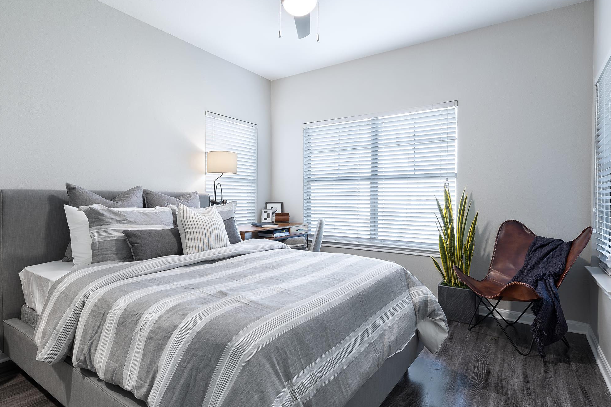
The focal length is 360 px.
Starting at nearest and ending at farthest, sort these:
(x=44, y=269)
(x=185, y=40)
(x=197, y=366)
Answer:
(x=197, y=366) → (x=44, y=269) → (x=185, y=40)

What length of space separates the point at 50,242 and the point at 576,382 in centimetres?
360

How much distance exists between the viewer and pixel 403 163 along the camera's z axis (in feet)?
13.4

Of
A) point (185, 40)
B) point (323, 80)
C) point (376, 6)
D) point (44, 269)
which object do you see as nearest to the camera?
point (44, 269)

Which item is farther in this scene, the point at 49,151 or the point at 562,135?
the point at 562,135

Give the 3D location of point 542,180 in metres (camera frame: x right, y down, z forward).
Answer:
(2.08, -0.20, 3.34)

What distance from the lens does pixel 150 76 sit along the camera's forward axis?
10.9 feet

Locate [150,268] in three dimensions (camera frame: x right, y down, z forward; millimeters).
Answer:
(-859, 359, 1944)

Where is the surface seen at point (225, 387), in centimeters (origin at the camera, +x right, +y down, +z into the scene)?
(-25, 58, 114)

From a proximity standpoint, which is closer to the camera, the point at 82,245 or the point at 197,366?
the point at 197,366

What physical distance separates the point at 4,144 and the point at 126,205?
886 millimetres

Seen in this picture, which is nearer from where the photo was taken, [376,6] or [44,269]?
[44,269]

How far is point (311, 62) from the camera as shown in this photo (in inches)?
170

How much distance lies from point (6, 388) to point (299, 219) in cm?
334

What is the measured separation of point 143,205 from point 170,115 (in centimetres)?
105

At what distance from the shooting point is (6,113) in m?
2.35

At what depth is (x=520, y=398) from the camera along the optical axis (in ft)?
7.22

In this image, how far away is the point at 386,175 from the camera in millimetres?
4202

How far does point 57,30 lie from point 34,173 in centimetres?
112

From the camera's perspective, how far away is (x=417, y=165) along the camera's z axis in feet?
13.1

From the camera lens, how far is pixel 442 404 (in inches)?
82.9

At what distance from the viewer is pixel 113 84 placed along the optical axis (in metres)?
3.01

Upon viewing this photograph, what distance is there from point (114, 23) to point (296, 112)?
7.78ft
